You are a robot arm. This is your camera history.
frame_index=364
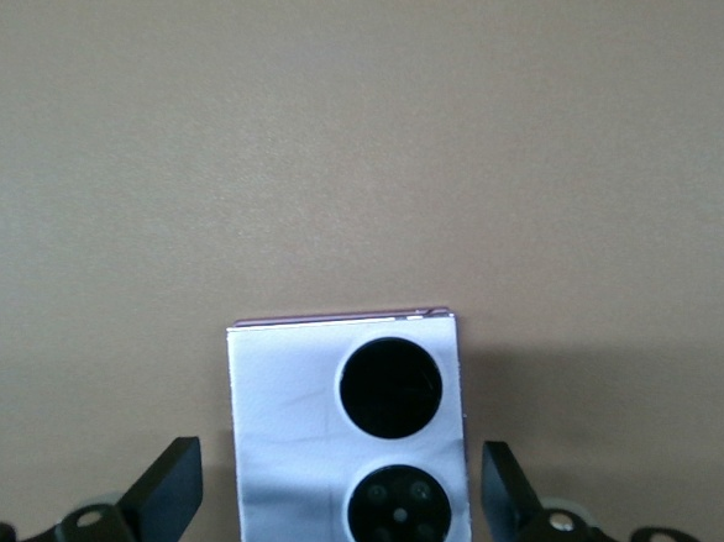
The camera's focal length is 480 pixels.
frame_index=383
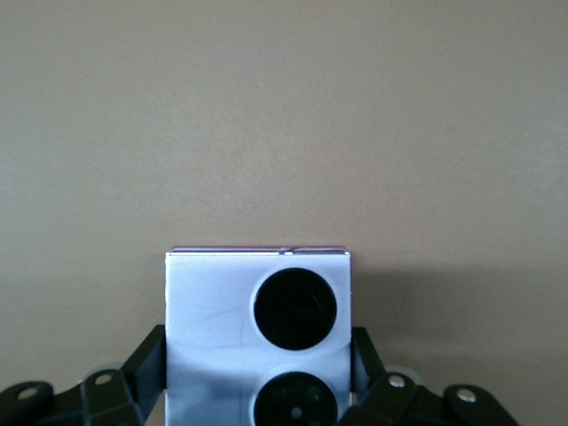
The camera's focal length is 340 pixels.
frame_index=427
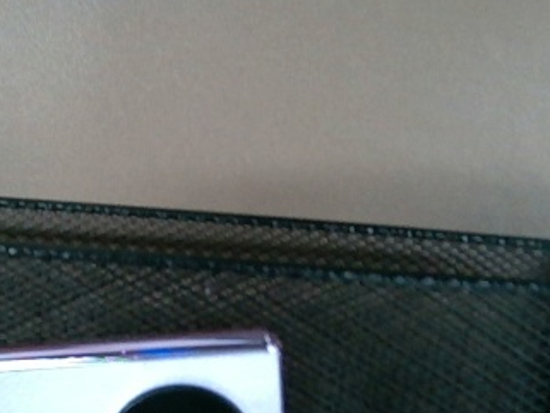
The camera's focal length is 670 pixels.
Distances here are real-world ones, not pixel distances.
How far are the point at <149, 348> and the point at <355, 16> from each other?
About 12.5 cm.

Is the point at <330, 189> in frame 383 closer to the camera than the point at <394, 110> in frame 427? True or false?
True.

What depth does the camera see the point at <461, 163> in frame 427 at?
About 21.9 cm.

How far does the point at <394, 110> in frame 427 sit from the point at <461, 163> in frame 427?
About 2.7 cm.

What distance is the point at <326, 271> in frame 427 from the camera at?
About 18.3 cm.

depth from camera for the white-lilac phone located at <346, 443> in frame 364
About 14.2 cm.

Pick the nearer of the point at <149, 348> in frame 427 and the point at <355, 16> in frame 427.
The point at <149, 348> in frame 427.

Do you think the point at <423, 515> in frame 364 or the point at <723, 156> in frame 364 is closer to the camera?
The point at <423, 515> in frame 364.

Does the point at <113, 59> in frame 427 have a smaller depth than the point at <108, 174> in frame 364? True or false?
False.

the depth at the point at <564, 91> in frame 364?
About 16.6 cm.

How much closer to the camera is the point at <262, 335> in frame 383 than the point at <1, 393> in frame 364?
3.1 cm.

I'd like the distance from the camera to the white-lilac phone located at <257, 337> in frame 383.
About 14.3 cm.

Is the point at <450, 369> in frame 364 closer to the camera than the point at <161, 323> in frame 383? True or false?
True.

